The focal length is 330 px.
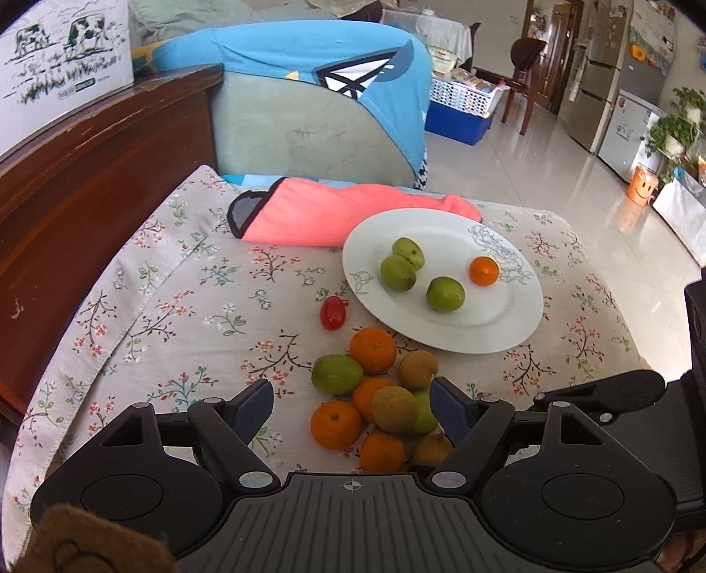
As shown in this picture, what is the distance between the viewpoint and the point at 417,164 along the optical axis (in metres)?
0.452

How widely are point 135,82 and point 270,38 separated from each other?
19.1cm

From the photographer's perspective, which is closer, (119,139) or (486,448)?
(486,448)

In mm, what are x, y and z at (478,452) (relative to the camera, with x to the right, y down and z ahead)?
(29, 34, 67)

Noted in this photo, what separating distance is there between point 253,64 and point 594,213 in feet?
5.373

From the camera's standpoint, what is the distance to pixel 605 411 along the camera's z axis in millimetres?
130

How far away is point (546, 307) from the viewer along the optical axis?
11.94 inches

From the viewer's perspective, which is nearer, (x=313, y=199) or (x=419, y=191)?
(x=313, y=199)

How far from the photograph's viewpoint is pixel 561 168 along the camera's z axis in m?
1.646

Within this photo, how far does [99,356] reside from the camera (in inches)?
8.26

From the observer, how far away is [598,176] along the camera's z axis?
69.01 inches

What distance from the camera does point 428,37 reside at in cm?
165.0

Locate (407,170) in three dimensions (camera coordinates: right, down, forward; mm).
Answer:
(80, -198, 452)

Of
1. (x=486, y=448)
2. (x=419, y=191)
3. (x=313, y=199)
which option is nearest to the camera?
(x=486, y=448)

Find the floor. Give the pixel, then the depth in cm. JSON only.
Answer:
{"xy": [552, 185], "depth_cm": 139.0}

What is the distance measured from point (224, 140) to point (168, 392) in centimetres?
39.6

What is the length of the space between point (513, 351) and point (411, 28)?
237.1 cm

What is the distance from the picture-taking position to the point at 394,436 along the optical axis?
183mm
